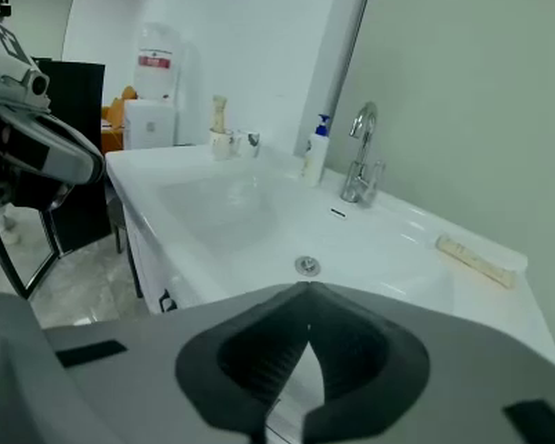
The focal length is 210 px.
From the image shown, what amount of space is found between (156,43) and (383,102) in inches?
49.67

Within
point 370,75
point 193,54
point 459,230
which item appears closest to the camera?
point 459,230

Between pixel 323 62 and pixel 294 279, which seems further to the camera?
pixel 323 62

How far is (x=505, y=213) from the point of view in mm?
405

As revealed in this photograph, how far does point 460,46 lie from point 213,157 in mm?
852

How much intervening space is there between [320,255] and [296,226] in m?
0.106

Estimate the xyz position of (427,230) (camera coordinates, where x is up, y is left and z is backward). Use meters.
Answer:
(-0.038, -0.379, -0.456)

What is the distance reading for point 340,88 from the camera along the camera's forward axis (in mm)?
627

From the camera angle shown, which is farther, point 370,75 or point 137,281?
point 137,281

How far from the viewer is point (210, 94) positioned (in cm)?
90.2

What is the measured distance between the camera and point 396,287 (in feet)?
1.464

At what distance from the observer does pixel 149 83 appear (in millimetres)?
982

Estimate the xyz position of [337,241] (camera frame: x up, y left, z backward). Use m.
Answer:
(-0.054, -0.151, -0.523)

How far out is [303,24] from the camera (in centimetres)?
48.1

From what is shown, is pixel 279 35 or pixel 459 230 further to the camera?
pixel 279 35

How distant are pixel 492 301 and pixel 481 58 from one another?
64.9cm

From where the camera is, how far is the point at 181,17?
960mm

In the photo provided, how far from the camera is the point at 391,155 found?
59.6cm

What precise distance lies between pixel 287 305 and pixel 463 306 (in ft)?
1.210

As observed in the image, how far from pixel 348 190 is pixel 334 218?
3.29 inches

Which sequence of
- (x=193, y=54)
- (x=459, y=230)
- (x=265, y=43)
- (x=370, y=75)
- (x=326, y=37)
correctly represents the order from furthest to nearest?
(x=193, y=54) > (x=265, y=43) > (x=370, y=75) > (x=326, y=37) > (x=459, y=230)

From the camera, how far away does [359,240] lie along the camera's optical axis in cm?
49.0

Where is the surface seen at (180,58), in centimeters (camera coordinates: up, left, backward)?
(94.4, 64.1, -99.7)
